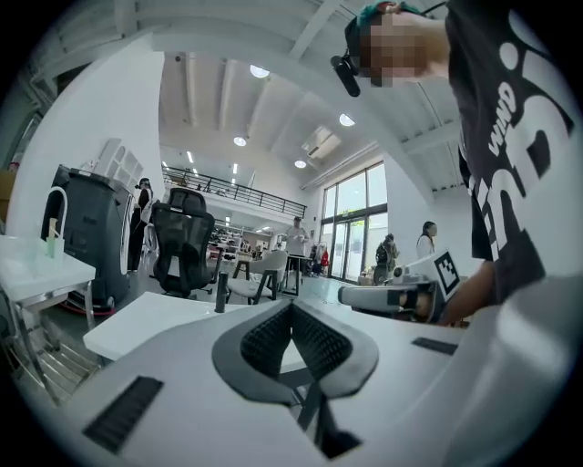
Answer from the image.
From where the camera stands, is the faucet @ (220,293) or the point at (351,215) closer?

the faucet @ (220,293)

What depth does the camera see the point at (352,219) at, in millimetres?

about 5003 millimetres

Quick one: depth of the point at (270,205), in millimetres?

about 6399 millimetres

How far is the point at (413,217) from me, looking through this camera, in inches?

about 109.1 inches

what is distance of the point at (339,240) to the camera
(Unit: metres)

about 5.499 metres

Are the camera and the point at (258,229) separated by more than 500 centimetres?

yep

